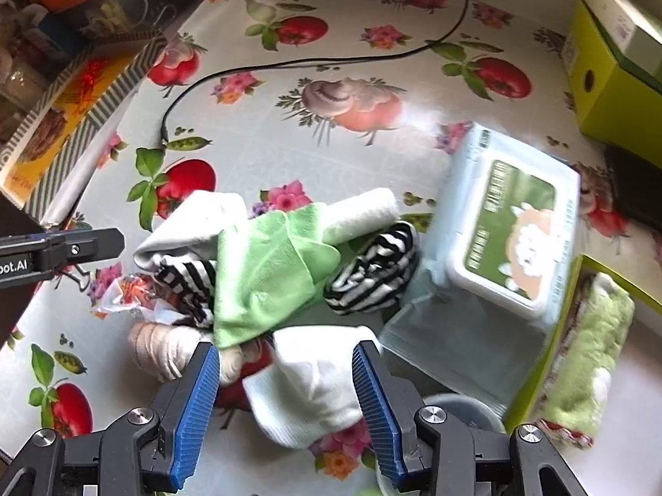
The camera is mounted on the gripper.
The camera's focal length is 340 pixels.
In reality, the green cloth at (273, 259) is 8.0 cm wide.
